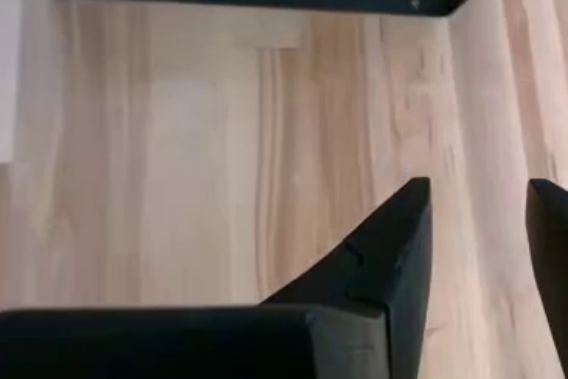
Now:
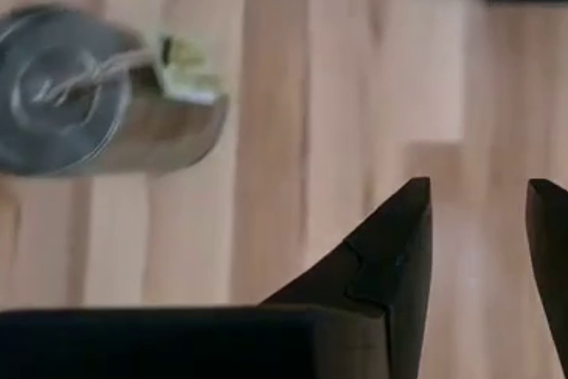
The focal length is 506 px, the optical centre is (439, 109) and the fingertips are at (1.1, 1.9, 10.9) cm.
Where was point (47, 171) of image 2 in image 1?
out of view
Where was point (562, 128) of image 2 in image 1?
[155, 135]
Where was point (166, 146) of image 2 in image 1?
out of view
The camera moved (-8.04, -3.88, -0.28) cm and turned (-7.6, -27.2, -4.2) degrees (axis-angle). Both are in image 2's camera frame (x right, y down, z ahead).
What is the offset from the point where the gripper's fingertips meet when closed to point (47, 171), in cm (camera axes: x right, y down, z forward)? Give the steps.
Match in image 1: out of view, so can't triangulate
Depth ~ 20.7 cm
Right of the camera ~ -16.3 cm
Down from the camera ~ 2.6 cm
Offset = (right, down, depth) - fingertips = (-16.3, 2.6, 20.7) - (1.1, 1.9, 10.9) = (-17.4, 0.7, 9.8) cm
Between the fingers? no
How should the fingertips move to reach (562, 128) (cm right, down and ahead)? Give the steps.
Match in image 1: (155, 135)
Lens distortion: small
Without the rotation = (155, 135) rotated by (7.6, 27.2, 4.2) degrees = (421, 58)
Disparity in x = 421 - 562 = -141 px
Pixels from centre = 421 - 439 = -18 px
Depth = (focal length * move right - pixels from centre * move ahead) / disparity = (506 * (-8.04) - (-18) * (-0.28)) / (-141) = (-4068.24 - 5.04) / (-141) = -4073.28 / (-141) = 28.9 cm
Right of the camera = (x - centre x) * depth / focal length = (562 - 439) * 28.9 / 506 = 7.0 cm
Down from the camera = (y - centre y) * depth / focal length = (128 - 109) * 28.9 / 506 = 1.1 cm
Offset = (right, down, depth) - fingertips = (7.0, 1.1, 28.9) - (1.1, 1.9, 10.9) = (5.9, -0.8, 18.0) cm
Between the fingers? no
